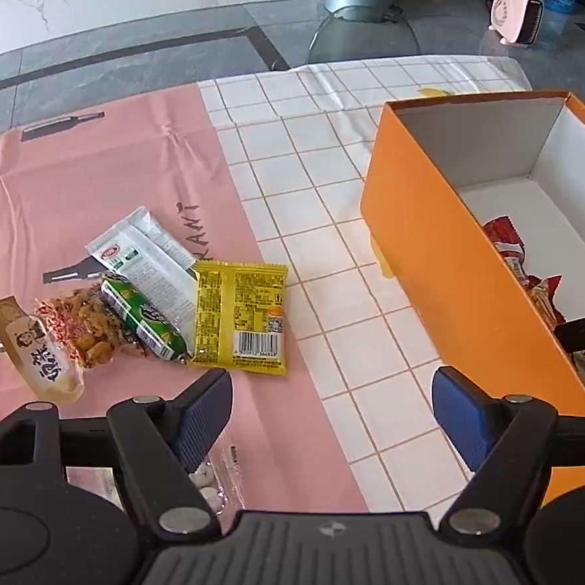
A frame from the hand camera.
gripper opening for the yellow packet at pixel [239, 330] (centimeters):
6.3
closest to lens, the white packet at pixel [122, 249] or the orange box at pixel [552, 145]:
white packet
distance between the white packet at pixel [122, 249] and the orange box at pixel [552, 145] (centimeters):
42.7
